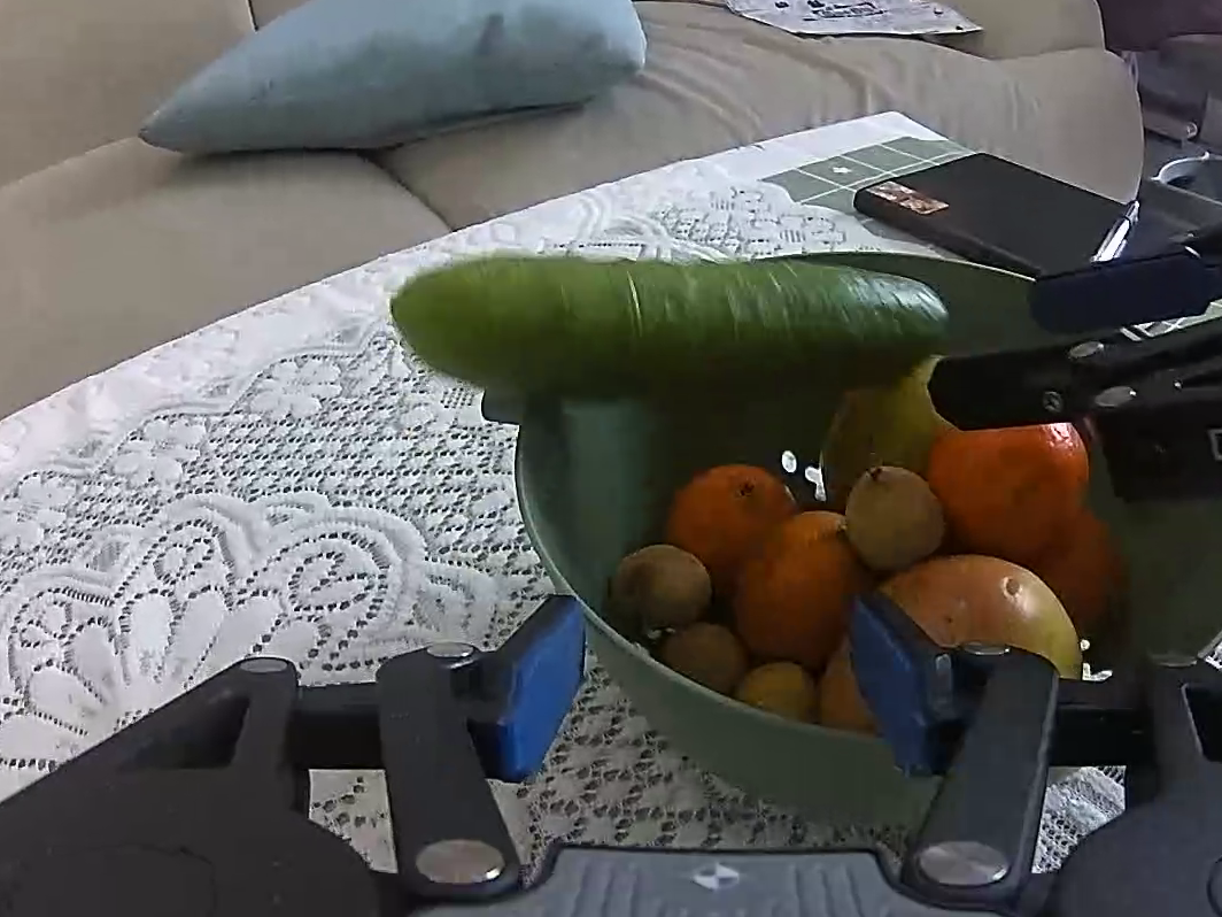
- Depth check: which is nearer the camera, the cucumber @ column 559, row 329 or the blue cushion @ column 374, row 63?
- the cucumber
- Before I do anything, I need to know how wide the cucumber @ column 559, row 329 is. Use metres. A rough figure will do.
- 0.03 metres
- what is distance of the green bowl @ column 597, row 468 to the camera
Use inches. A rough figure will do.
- 9 inches
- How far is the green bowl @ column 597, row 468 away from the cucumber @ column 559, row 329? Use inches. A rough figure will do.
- 2 inches
